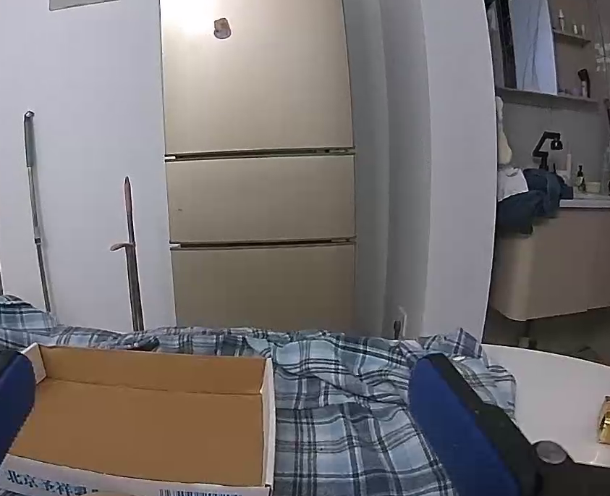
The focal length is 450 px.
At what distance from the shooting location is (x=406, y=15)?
1351 mm

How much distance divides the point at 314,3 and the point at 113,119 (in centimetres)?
94.0

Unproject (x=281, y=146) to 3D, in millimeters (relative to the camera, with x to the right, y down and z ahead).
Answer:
(-61, -272, 1177)

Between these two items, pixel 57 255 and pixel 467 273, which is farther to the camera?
pixel 57 255

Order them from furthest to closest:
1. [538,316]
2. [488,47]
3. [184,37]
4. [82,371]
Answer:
[538,316] > [488,47] > [184,37] > [82,371]

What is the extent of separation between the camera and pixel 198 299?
4.079 feet

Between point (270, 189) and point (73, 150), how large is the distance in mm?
949

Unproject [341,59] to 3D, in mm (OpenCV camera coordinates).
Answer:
(114, -511, 1143)

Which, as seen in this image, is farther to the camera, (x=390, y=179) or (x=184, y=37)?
(x=390, y=179)

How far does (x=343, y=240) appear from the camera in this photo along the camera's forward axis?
4.086 feet

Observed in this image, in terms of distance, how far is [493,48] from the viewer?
66.29 inches

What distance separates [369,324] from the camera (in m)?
1.854

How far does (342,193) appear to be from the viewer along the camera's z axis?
121.7 centimetres

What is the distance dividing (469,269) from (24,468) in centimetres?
136.8

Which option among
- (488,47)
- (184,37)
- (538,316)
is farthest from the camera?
(538,316)

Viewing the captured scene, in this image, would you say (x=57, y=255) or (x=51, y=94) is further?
(x=57, y=255)

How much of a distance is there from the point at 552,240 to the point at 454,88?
60.1cm

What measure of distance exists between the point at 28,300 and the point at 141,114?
0.974m

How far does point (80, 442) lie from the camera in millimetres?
302

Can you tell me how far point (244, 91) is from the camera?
113.8 centimetres

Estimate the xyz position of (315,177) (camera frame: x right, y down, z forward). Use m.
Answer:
(0.029, -0.189, 1.202)

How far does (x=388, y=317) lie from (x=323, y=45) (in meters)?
1.100

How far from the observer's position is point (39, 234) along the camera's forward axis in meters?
1.637
